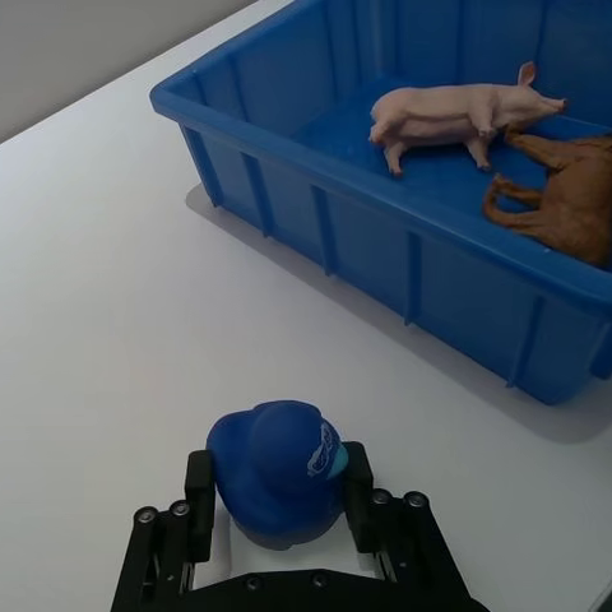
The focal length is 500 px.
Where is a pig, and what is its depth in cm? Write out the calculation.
Location: (453, 114)
Opposite edges: (460, 86), (477, 166)
Apparent size = √((477 − 460)² + (166 − 86)²) = 82 px
Real size ≈ 4.3 cm
Distance from the camera = focal length × real size / apparent size = 500 × 4.3 / 82 = 26.2 cm
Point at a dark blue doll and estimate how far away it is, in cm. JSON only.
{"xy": [279, 455], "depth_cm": 15.0}
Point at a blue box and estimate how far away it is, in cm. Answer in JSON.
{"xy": [270, 109], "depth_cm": 29.6}
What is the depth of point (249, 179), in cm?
23.7
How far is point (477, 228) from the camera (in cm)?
14.8
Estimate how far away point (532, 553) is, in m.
0.155
